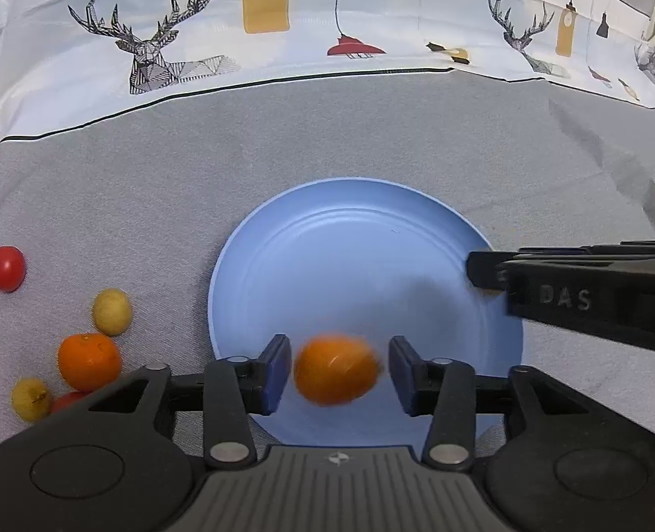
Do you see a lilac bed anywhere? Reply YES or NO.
NO
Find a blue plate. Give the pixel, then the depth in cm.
(351, 239), 26.6 cm
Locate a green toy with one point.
No green toy in view
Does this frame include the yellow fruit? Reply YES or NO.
YES
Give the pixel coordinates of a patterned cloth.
(301, 18)
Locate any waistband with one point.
Can't see any waistband
